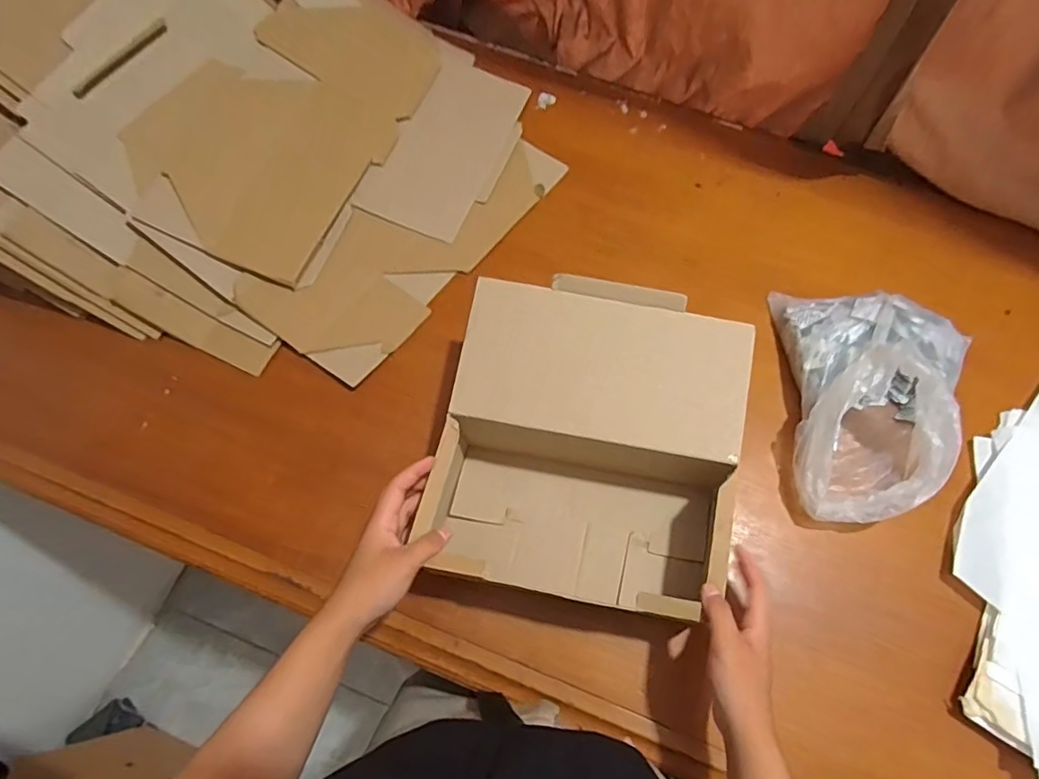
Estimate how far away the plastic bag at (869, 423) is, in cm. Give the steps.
Edge pixels: (867, 295), (867, 524)
Actual size ≈ 24.0 cm
Size in pixels = 524 - 295 = 229 px
Focal length ≈ 540 px
Depth = focal length · actual size / size in pixels = 540 · 24.0 / 229 = 56.6 cm
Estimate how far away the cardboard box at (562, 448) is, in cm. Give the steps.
Edge pixels: (629, 285), (559, 597)
Actual size ≈ 31.2 cm
Size in pixels = √((629 - 559)² + (597 - 285)²) = 320 px
Depth = focal length · actual size / size in pixels = 540 · 31.2 / 320 = 52.6 cm
